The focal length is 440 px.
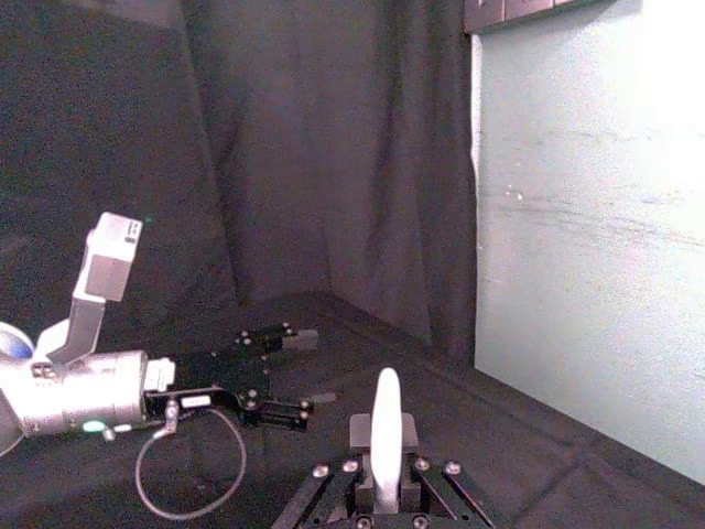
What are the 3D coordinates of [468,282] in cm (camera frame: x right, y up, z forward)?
(24.5, -3.6, 90.9)

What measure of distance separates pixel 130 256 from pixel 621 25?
28.21 inches

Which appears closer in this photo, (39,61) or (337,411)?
(337,411)

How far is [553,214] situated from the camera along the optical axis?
76.6 cm

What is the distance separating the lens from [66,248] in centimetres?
71.1

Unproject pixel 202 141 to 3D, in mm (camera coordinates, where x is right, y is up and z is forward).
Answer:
(-257, 213, 742)

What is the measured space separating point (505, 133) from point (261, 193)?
1.549 feet

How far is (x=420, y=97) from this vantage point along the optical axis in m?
0.828

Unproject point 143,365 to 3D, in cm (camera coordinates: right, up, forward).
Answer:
(-17.0, -8.2, 35.3)

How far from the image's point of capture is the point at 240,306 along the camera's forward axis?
859 mm

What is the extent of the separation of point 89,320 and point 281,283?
2.002 feet

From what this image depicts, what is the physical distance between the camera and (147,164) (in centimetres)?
71.7

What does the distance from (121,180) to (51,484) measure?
464 mm

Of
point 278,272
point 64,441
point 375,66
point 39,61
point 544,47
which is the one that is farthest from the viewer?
point 278,272

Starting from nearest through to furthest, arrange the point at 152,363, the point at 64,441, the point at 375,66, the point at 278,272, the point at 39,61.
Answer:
1. the point at 152,363
2. the point at 64,441
3. the point at 39,61
4. the point at 375,66
5. the point at 278,272

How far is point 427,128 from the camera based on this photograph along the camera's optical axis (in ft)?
2.766

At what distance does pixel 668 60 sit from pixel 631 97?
59 millimetres

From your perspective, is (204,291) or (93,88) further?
(204,291)

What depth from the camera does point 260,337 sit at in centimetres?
40.9

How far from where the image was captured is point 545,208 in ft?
2.546

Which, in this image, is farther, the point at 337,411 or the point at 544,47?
the point at 544,47

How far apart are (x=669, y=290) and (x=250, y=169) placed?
0.709 m

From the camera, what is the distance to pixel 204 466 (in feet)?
1.416
